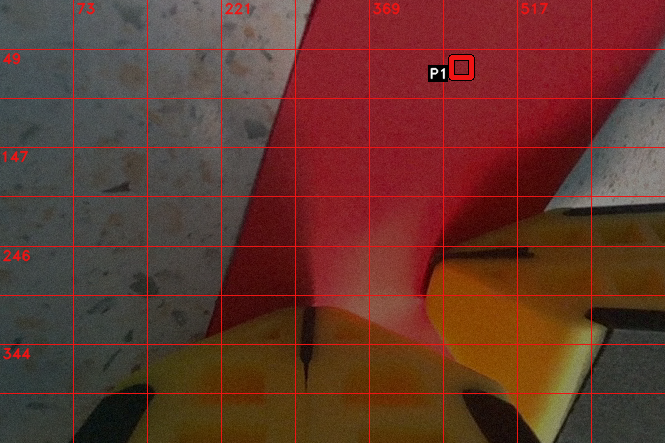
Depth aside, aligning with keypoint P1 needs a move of 3.0 cm to the right and 4.5 cm up.
